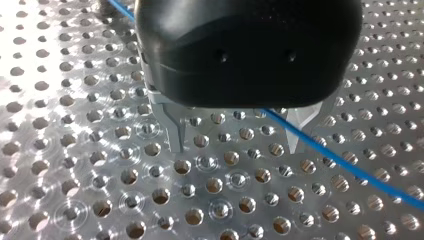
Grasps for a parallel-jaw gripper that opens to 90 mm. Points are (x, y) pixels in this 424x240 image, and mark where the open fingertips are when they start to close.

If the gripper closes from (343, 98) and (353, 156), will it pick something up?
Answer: No

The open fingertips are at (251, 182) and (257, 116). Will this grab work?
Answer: No

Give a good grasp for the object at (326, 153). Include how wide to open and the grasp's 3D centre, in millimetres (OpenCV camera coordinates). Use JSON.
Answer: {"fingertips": [[270, 140], [345, 159]], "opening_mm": 44, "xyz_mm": [53, 12, 174]}

